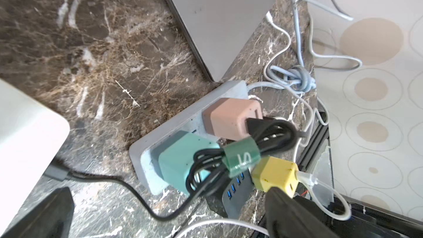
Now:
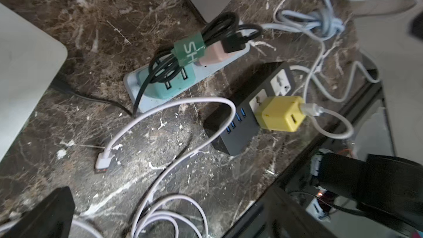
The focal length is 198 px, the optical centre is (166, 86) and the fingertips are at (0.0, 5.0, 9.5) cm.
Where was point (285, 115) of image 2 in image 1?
[285, 184]
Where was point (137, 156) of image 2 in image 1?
[137, 237]
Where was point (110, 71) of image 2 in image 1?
[114, 141]
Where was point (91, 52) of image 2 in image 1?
[94, 120]
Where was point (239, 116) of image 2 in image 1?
[238, 178]
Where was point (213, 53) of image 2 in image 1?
[236, 131]
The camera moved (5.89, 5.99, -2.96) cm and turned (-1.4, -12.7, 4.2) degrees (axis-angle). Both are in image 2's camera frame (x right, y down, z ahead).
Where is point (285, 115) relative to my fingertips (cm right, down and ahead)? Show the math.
In image 1: (285, 184)
Lens distortion: small
Corrected for the turn = (285, 184) rotated by (1.4, 12.7, -4.2) degrees = (362, 184)
Disparity in x = 362 - 285 = 77 px
Pixels from centre = 362 - 166 = 196 px
Depth = (focal length * move right - pixels from centre * move ahead) / disparity = (198 * 5.89 - 196 * (-2.96)) / 77 = (1166.22 - (-580.16)) / 77 = 1746.38 / 77 = 22.7 cm
Right of the camera = (x - centre x) * depth / focal length = (285 - 166) * 22.7 / 198 = 13.6 cm
Down from the camera = (y - centre y) * depth / focal length = (115 - 86) * 22.7 / 198 = 3.3 cm
Offset = (right, down, depth) - fingertips = (13.6, 3.3, 22.7) - (0.0, 5.0, 9.5) = (13.6, -1.7, 13.2) cm
Between the fingers? no
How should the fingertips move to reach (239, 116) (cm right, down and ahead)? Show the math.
In image 1: (238, 178)
Lens distortion: small
Corrected for the turn = (238, 178) rotated by (1.4, 12.7, -4.2) degrees = (299, 175)
Disparity in x = 299 - 239 = 60 px
Pixels from centre = 299 - 166 = 133 px
Depth = (focal length * move right - pixels from centre * move ahead) / disparity = (198 * 5.89 - 133 * (-2.96)) / 60 = (1166.22 - (-393.68)) / 60 = 1559.9 / 60 = 26.0 cm
Right of the camera ≈ 9.6 cm
Down from the camera ≈ 3.7 cm
Offset = (right, down, depth) - fingertips = (9.6, 3.7, 26.0) - (0.0, 5.0, 9.5) = (9.6, -1.3, 16.5) cm
Between the fingers? no
